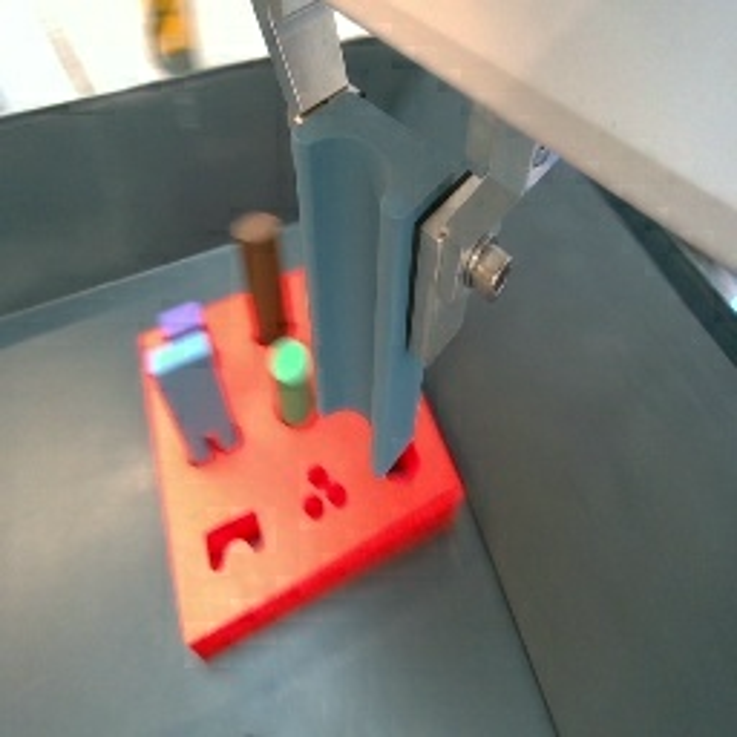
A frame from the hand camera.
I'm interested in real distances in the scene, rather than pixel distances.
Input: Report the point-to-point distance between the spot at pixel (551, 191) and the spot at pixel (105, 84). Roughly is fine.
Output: It's about 47 cm.
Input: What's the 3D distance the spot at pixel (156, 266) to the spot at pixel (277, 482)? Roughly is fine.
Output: roughly 30 cm
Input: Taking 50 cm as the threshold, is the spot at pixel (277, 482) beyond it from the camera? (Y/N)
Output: N
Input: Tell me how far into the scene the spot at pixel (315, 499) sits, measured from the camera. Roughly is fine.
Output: 37 cm or so.
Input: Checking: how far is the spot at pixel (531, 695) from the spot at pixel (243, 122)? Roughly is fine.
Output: My estimate is 50 cm.
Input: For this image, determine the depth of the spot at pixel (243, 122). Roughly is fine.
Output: I'd say 49 cm.
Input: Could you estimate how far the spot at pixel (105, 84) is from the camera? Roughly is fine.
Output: 48 cm from the camera.
